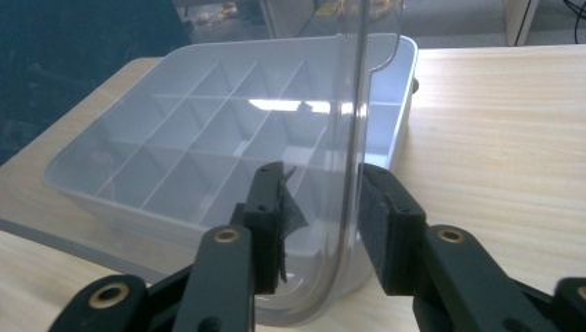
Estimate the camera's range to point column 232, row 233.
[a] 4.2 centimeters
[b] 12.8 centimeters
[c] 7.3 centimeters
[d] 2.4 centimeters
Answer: [c] 7.3 centimeters
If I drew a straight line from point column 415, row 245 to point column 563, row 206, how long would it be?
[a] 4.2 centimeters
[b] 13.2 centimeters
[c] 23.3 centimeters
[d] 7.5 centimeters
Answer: [c] 23.3 centimeters
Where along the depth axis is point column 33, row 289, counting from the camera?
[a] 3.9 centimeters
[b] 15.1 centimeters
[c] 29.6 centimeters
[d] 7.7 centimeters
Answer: [c] 29.6 centimeters
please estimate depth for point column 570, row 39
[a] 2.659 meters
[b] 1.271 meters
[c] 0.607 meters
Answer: [b] 1.271 meters
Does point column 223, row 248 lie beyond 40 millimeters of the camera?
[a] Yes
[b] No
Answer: [a] Yes
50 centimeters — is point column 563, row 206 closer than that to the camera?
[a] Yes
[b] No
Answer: [a] Yes
